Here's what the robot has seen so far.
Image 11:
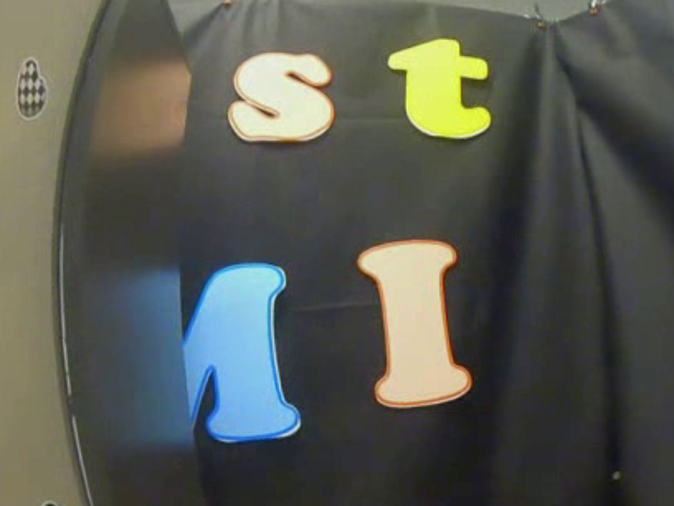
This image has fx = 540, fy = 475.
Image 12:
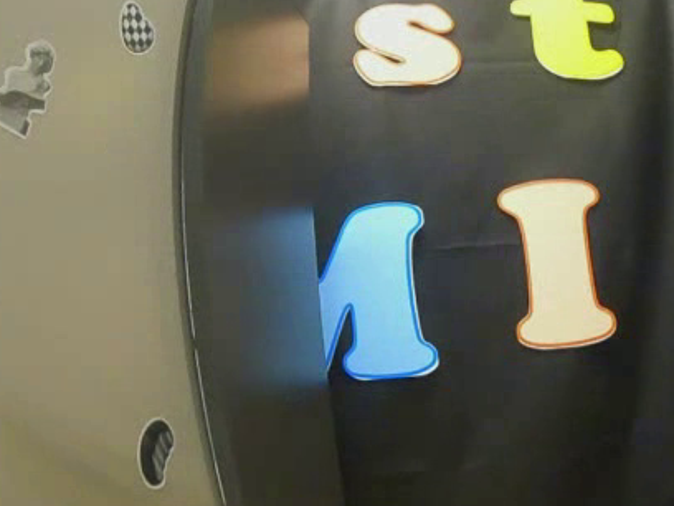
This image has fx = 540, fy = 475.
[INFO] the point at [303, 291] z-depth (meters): 0.628
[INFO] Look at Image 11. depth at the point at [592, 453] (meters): 0.756
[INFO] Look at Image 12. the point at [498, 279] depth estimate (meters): 0.800
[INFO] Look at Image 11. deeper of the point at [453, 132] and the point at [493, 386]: point at [453, 132]
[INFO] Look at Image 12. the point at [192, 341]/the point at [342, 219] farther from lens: point at [342, 219]
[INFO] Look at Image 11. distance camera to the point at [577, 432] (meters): 0.777
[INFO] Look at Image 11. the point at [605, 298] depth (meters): 0.827
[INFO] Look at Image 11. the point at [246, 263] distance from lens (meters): 0.861
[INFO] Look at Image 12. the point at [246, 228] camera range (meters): 0.463
